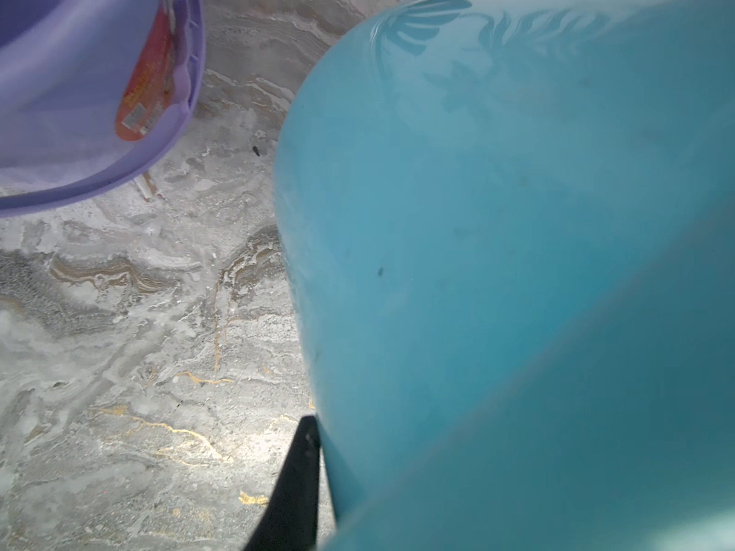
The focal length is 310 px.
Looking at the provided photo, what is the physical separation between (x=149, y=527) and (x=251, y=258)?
0.211 metres

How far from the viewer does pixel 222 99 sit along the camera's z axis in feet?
0.801

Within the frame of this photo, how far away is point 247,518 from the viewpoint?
0.854ft

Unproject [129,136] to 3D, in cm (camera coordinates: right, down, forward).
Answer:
(-12.4, -6.8, 14.6)

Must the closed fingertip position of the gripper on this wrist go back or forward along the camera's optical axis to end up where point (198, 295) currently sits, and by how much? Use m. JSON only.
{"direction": "forward", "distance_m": 0.145}

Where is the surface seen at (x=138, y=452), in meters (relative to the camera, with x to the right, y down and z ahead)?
(-0.177, 0.128, 0.226)

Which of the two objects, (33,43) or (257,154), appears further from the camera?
(257,154)

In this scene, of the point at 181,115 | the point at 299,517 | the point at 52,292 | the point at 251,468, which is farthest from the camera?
the point at 251,468

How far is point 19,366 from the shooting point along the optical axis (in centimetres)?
19.5

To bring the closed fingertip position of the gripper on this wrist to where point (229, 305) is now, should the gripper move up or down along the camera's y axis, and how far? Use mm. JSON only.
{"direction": "up", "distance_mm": 24}

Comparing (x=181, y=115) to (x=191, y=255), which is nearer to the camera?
(x=181, y=115)

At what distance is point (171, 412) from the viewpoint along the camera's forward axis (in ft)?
0.769

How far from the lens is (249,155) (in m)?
0.256

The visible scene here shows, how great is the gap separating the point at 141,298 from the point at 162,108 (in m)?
0.139

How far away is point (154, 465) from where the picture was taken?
23.1 cm

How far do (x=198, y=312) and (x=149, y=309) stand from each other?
3.5 cm

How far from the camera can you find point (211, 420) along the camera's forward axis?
0.812ft

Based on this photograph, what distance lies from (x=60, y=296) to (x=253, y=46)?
0.242 metres

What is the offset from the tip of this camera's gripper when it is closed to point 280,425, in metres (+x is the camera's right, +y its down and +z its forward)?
(-0.068, 0.077, 0.176)

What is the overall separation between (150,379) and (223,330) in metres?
0.063

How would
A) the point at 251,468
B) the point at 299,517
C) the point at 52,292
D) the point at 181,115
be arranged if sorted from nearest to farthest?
the point at 299,517
the point at 181,115
the point at 52,292
the point at 251,468

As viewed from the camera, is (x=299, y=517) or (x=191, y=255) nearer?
(x=299, y=517)

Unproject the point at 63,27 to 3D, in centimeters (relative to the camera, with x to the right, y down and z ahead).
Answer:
(-8.3, -6.3, 7.3)

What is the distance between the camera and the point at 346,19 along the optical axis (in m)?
0.283

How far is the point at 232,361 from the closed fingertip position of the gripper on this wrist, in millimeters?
191

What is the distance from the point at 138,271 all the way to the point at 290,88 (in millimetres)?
194

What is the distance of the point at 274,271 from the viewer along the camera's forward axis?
0.268m
